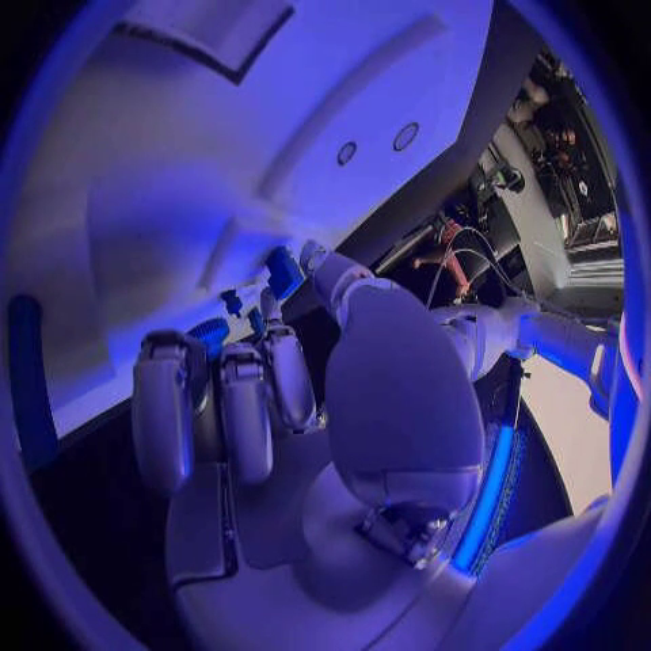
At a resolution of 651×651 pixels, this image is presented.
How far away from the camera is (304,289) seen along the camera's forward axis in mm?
308

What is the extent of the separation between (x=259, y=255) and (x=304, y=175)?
0.191 ft

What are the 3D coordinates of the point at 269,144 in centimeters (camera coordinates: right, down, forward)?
(-2.1, -5.9, 5.9)

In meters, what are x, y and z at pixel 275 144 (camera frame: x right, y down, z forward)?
(-0.019, -0.060, 0.060)

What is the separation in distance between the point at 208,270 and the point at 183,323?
59 mm

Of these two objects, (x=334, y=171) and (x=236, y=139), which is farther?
(x=334, y=171)

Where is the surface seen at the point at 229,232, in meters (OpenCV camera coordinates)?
(-0.048, -0.039, 0.085)

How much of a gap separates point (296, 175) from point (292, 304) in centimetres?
28.0

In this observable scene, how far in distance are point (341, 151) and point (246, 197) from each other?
0.166 feet

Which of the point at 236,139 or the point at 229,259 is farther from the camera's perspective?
the point at 229,259

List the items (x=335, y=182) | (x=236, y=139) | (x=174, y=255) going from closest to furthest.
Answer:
(x=236, y=139)
(x=174, y=255)
(x=335, y=182)

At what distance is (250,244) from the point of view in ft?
0.342

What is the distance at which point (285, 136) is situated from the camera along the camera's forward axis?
59 mm

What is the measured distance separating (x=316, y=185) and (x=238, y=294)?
105 mm

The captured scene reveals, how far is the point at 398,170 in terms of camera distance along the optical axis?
0.126 meters

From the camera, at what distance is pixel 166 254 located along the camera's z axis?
6.5 cm

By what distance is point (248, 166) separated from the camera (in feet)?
0.202

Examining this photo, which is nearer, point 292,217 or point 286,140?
point 286,140

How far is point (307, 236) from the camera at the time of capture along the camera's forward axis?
14.1 centimetres

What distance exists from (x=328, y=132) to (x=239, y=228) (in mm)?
59

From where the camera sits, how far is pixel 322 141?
65 millimetres

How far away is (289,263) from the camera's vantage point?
12.2 cm

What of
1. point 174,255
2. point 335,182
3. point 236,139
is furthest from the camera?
point 335,182
